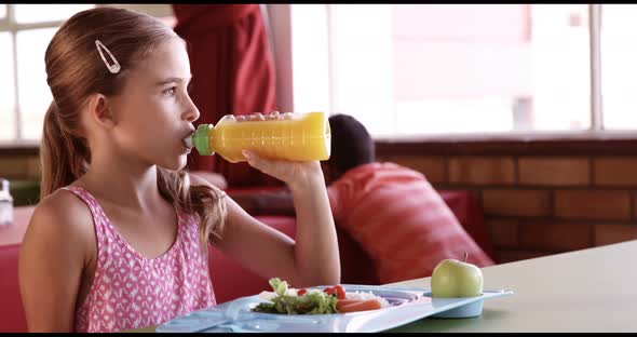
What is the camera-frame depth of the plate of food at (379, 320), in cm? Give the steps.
Edges: (156, 329), (511, 291)
Real size parallel to the image plane ≈ 37.4 cm
Size in pixels = √((511 - 156)² + (329 - 291)²) = 357 px
Focal length ≈ 1010 px
Depth = focal length · real size / size in pixels = 1010 · 37.4 / 357 = 105.8 cm
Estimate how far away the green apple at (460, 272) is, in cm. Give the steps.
Edges: (430, 276), (483, 276)
Real size parallel to the image plane ≈ 6.0 cm
Size in pixels = 483 - 430 = 53 px
Depth = focal length · real size / size in pixels = 1010 · 6.0 / 53 = 114.3 cm
